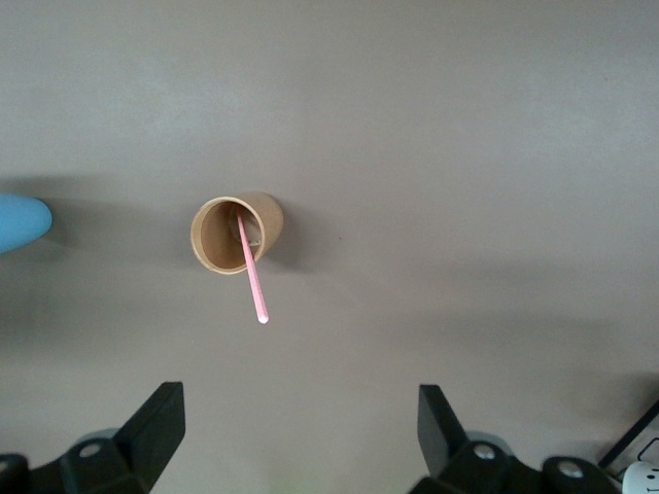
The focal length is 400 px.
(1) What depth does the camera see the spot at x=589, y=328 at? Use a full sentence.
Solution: The spot at x=589, y=328 sits 21.7 in from the camera.
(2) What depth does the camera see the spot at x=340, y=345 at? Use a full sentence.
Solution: The spot at x=340, y=345 sits 22.4 in from the camera.
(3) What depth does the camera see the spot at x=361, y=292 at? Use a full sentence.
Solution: The spot at x=361, y=292 sits 21.8 in from the camera.
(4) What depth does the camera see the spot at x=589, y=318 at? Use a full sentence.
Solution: The spot at x=589, y=318 sits 21.6 in from the camera.
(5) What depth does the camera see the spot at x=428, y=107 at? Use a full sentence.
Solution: The spot at x=428, y=107 sits 19.8 in from the camera.
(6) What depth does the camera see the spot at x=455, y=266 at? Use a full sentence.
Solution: The spot at x=455, y=266 sits 21.3 in from the camera.
